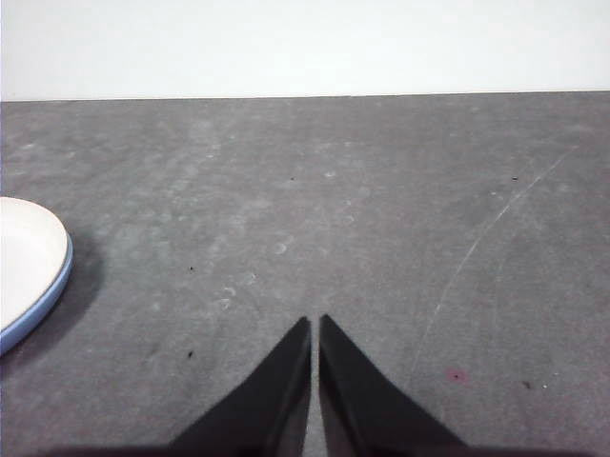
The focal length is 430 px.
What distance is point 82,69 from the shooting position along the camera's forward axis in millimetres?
703

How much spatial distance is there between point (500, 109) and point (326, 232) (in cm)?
38.7

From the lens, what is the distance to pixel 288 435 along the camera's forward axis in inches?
3.28

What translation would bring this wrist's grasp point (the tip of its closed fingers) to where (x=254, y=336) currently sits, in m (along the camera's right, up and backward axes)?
(-0.038, -0.041, -0.153)

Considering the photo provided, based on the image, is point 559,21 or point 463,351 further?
point 559,21

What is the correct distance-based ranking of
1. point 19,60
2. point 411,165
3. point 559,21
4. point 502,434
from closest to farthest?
point 502,434
point 411,165
point 559,21
point 19,60

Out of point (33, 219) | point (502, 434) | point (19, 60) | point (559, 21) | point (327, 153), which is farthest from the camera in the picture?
point (19, 60)

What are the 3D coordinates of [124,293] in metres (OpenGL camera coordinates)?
(-0.138, -0.049, -0.317)

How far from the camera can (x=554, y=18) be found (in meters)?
0.61

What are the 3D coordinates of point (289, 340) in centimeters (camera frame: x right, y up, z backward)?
(-0.6, -2.8, -10.4)

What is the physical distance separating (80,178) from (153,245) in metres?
0.19

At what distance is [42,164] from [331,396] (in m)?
0.56

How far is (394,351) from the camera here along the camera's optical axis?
0.26 m

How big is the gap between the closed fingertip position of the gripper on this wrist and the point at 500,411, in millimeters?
159

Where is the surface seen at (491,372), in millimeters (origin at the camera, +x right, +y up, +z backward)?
(103, -84, -248)

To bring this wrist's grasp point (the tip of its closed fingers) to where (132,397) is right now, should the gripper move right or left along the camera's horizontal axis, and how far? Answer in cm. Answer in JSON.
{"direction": "left", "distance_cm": 10.2}

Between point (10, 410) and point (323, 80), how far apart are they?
58.5 cm

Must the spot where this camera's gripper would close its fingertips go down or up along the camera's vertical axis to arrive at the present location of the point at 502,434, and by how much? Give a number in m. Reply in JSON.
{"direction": "down", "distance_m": 0.075}

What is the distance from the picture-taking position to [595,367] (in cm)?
24.8

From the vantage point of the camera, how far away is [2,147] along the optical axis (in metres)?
0.58

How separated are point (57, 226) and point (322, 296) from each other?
0.21 meters

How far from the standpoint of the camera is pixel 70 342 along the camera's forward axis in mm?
279

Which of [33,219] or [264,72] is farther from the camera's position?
[264,72]

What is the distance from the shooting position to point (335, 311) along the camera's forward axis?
293 millimetres

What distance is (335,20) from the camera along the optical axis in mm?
633

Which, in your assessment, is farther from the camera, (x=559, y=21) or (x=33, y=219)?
(x=559, y=21)

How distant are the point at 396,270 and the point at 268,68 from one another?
47.0cm
